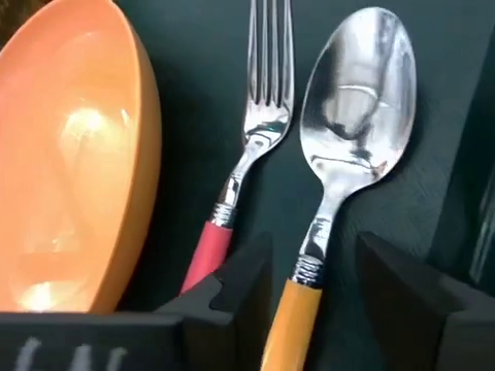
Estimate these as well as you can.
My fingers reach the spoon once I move two centimetres right, four centimetres up and two centimetres forward.
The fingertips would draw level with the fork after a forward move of six centimetres.
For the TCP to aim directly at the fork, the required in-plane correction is two centimetres left and four centimetres up.
